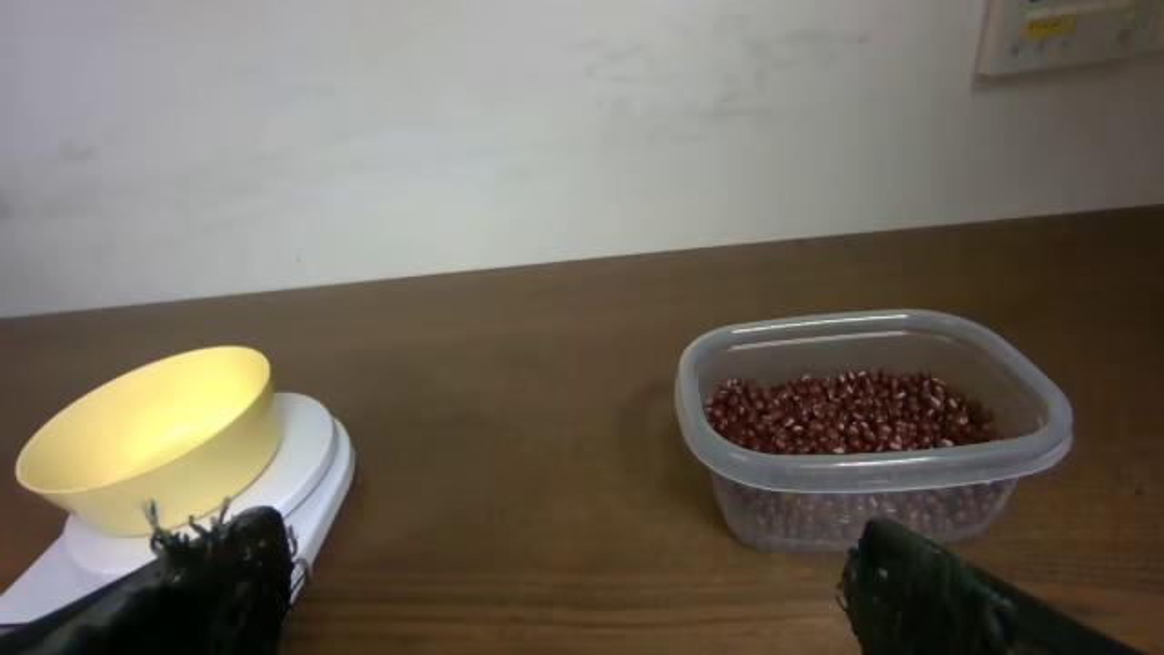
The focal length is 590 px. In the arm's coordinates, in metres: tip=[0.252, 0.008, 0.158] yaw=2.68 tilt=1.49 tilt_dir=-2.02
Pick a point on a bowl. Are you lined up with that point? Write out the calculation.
Bowl: at (164, 437)
Going straight down, the gripper lands: below the picture
Error right in the picture: about -0.269 m
Error up in the picture: about 0.206 m
Picture right, in the arm's axes = (cos(yaw), sin(yaw)) = (cos(2.68), sin(2.68)) = (-0.895, 0.445)
Picture up, in the arm's axes = (-sin(yaw), cos(yaw)) = (-0.445, -0.895)
Move = error right * picture right + error up * picture up = -0.269 * (-0.895, 0.445) + 0.206 * (-0.445, -0.895) = (0.149, -0.304) m
New position = tip + move = (0.252, 0.008) + (0.149, -0.304) = (0.401, -0.296) m
Distance to move = sqrt(0.149^2 + (-0.304)^2) = 0.339 m
Lined up (within 0.02 m)? 0.339 >= 0.02, so no
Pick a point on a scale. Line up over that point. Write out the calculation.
Scale: at (301, 484)
Going straight down, the gripper lands: below the picture
Error right in the picture: about -0.171 m
Error up in the picture: about 0.169 m
Picture right, in the arm's axes = (cos(yaw), sin(yaw)) = (cos(2.68), sin(2.68)) = (-0.895, 0.445)
Picture up, in the arm's axes = (-sin(yaw), cos(yaw)) = (-0.445, -0.895)
Move = error right * picture right + error up * picture up = -0.171 * (-0.895, 0.445) + 0.169 * (-0.445, -0.895) = (0.078, -0.227) m
New position = tip + move = (0.252, 0.008) + (0.078, -0.227) = (0.330, -0.219) m
Distance to move = sqrt(0.078^2 + (-0.227)^2) = 0.240 m
Lined up already (within 0.02 m)? 0.240 >= 0.02, so no
